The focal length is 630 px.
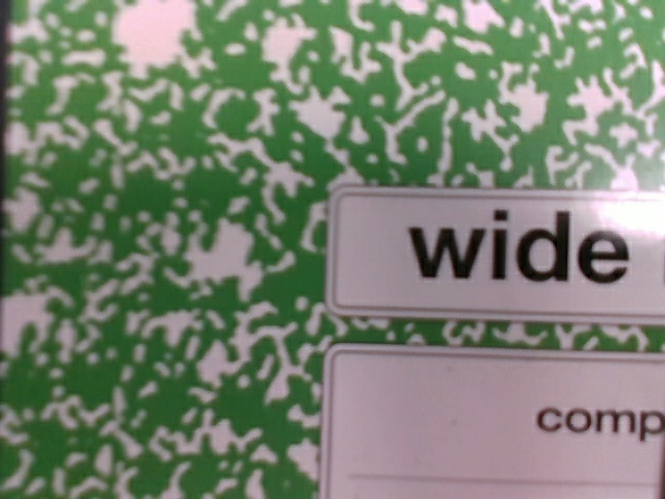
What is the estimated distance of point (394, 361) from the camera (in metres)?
0.088

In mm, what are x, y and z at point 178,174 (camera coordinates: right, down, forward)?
(-22, -11, 89)

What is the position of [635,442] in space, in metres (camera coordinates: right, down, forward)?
(0.041, 0.026, 0.087)

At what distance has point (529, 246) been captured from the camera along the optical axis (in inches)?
3.45

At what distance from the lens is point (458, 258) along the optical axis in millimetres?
88

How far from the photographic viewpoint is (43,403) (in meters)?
0.088

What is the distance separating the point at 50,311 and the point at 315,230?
3.8 cm

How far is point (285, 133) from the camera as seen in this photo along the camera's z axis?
89mm

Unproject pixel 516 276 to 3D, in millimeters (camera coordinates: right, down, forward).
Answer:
(25, 4, 88)

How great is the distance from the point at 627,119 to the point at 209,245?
6.0cm

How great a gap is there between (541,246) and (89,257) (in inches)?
2.47

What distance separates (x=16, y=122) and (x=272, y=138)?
0.118 ft

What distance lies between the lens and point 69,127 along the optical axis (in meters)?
0.089

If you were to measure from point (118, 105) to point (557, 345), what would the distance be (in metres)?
0.069

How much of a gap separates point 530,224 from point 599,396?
0.025 meters

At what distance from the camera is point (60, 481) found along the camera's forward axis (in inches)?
3.46

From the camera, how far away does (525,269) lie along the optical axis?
8.8 cm

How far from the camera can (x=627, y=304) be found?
3.44 inches
